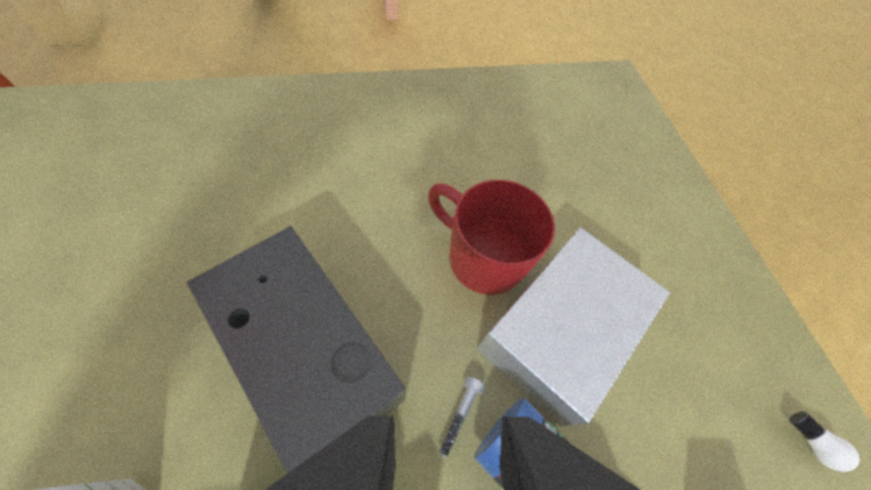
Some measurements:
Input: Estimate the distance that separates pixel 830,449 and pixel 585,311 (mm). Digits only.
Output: 196
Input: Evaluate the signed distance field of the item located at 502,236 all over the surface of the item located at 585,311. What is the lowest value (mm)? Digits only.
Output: 7
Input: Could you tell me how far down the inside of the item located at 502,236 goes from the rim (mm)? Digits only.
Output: 57
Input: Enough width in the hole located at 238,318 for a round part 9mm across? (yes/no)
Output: Yes.
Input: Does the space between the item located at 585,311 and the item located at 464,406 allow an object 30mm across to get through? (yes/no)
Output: No.
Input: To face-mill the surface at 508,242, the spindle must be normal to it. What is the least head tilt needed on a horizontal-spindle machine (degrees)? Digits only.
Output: 90
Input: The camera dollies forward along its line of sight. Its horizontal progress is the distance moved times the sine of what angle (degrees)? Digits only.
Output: 29
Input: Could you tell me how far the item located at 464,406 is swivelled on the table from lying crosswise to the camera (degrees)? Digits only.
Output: 62
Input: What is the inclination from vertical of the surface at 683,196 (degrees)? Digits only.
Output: 90
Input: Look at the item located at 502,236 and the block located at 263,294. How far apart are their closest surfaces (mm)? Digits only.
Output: 89
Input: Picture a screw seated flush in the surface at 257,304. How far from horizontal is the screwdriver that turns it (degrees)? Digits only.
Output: 90
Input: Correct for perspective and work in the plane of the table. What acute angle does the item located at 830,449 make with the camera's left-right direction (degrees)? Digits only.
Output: 54
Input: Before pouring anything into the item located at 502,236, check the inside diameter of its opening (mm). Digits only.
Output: 71
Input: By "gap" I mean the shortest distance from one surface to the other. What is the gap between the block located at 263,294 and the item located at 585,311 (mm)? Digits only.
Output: 66
